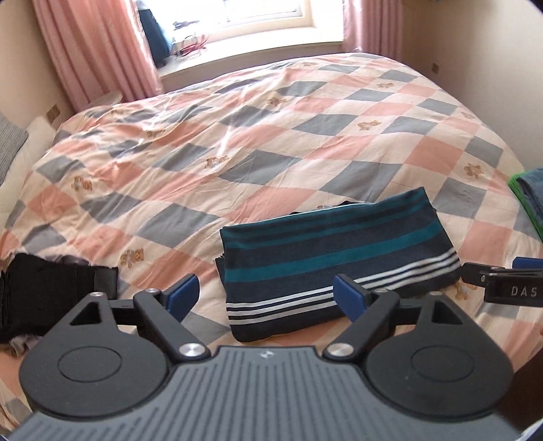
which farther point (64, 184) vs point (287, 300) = Point (64, 184)
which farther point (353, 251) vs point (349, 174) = Point (349, 174)
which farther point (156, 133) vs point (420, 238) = Point (156, 133)
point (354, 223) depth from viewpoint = 49.8 cm
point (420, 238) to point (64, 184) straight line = 99.3 cm
